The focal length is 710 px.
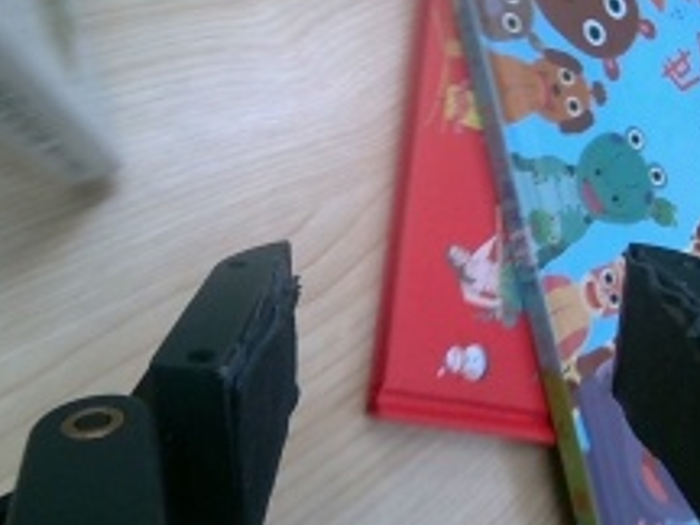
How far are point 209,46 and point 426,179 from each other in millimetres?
72

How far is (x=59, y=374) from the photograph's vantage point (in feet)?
0.571

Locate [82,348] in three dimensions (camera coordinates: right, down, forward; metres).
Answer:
(-0.066, 0.021, 0.177)

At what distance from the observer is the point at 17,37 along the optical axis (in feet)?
0.361

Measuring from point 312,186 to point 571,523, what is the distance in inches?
5.31

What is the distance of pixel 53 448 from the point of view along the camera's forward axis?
0.221 feet

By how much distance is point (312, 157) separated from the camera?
0.209 metres

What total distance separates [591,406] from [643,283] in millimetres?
120

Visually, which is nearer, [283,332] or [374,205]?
[283,332]

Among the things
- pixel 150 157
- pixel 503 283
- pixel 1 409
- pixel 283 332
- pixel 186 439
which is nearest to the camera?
pixel 186 439

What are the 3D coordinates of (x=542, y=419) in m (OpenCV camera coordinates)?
(0.059, 0.048, 0.209)

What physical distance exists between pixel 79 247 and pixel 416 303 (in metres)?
0.091

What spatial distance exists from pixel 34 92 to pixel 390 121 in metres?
0.121

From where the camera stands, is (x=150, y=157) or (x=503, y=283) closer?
(x=150, y=157)

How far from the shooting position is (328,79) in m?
0.216

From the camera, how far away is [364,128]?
0.714ft

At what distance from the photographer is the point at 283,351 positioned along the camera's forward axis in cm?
9.8

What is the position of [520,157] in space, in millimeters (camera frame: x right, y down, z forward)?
(52, -32, 211)

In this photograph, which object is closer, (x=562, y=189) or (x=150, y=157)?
(x=150, y=157)

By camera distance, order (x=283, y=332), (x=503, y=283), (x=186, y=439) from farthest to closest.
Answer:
(x=503, y=283) > (x=283, y=332) > (x=186, y=439)

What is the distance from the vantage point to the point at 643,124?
0.233 m

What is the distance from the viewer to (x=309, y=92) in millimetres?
213

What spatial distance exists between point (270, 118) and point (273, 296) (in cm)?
12.0
